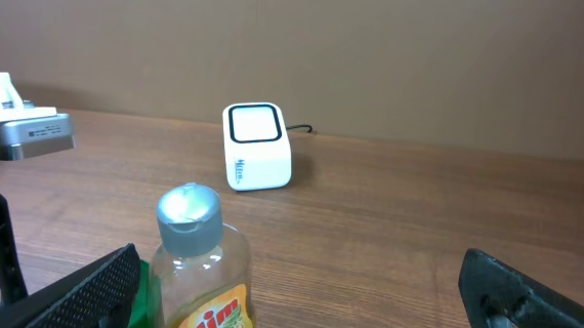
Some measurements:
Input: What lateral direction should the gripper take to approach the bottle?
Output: left
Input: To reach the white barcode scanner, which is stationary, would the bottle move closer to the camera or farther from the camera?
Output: farther
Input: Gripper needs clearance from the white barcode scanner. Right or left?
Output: right
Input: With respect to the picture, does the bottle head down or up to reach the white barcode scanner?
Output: up
